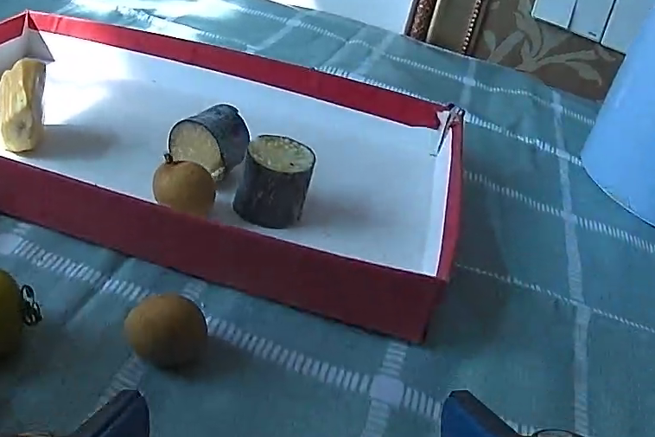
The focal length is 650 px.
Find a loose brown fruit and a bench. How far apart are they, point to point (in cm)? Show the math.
Loose brown fruit: pixel (165, 331), depth ~ 22.7 cm
Bench: pixel (606, 364), depth ~ 28.8 cm
Gap in the image plane ~ 20.0 cm
Depth gap = 28.8 - 22.7 = 6.1 cm
Straight-line distance = sqrt(gap in the image plane**2 + depth gap**2) = sqrt(20.0**2 + 6.1**2) = 20.9 cm
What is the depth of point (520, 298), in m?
0.32
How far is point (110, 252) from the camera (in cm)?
28.3
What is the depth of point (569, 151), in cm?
50.0
